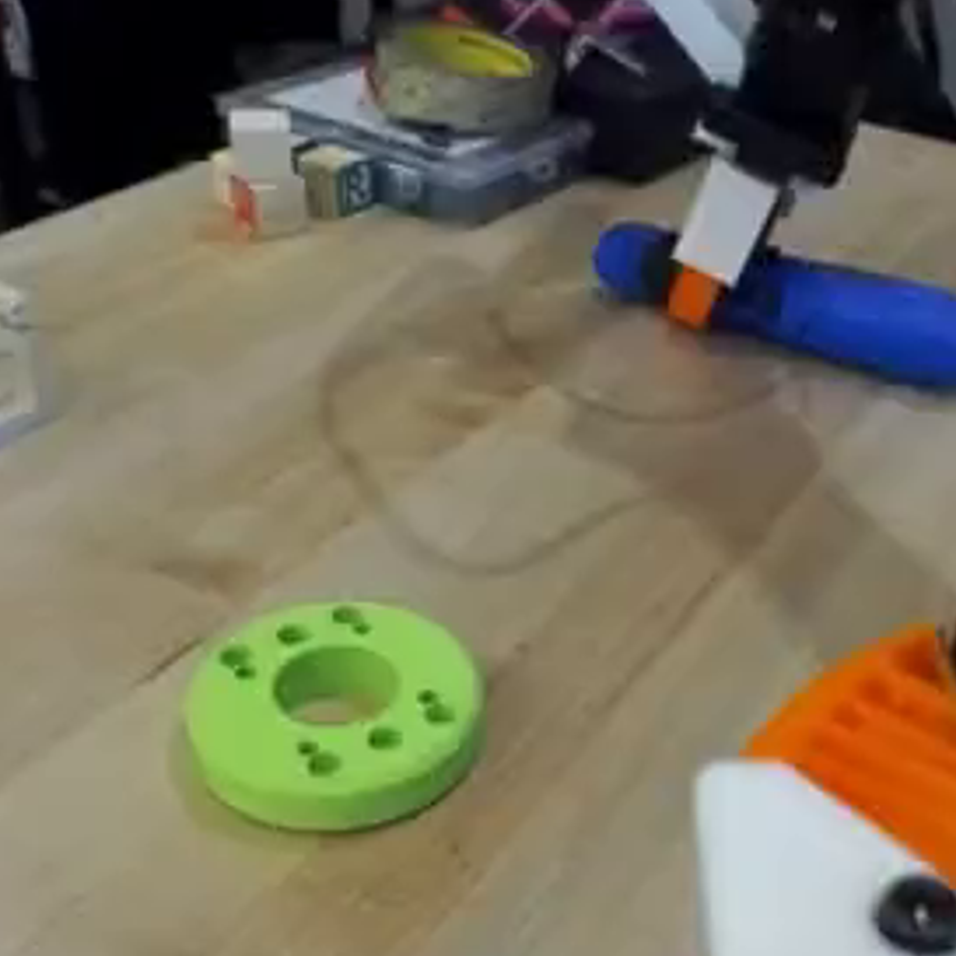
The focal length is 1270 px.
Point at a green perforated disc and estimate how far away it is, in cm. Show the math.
Location: (341, 688)
Opposite edges: (187, 716), (481, 716)
Size in pixels = 481 - 187 = 294 px
True size ≈ 8.6 cm
Depth = focal length × true size / size in pixels = 1270 × 8.6 / 294 = 37.1 cm
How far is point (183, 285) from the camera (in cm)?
64.1
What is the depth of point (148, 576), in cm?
45.3
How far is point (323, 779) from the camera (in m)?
0.358
